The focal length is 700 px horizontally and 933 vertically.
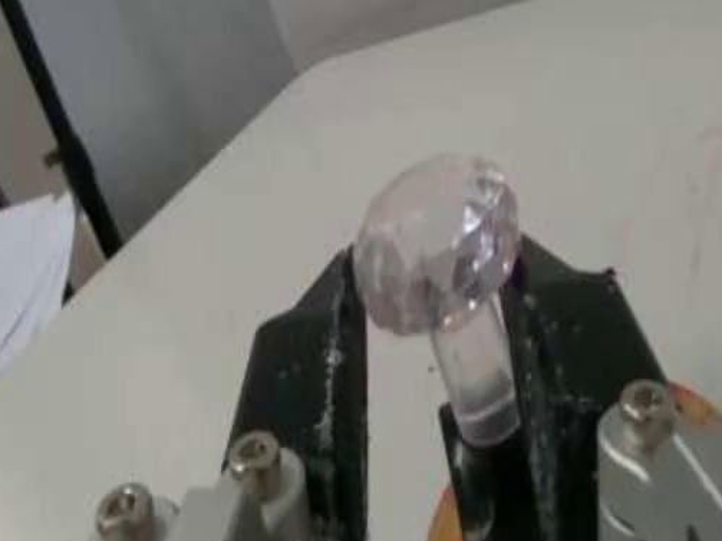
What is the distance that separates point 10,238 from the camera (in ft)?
2.453

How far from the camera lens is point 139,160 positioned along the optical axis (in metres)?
0.768

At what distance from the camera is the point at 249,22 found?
576mm

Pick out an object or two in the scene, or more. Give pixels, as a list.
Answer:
- stamp [437,243]

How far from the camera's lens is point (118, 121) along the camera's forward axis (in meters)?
0.754
